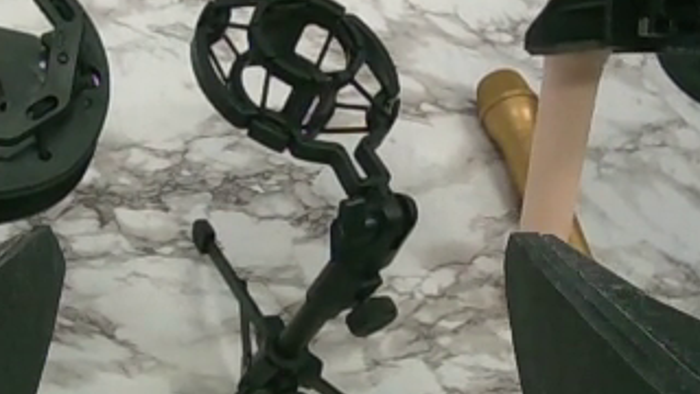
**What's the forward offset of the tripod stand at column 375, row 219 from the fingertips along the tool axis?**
11 centimetres

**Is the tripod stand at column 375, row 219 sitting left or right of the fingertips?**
right

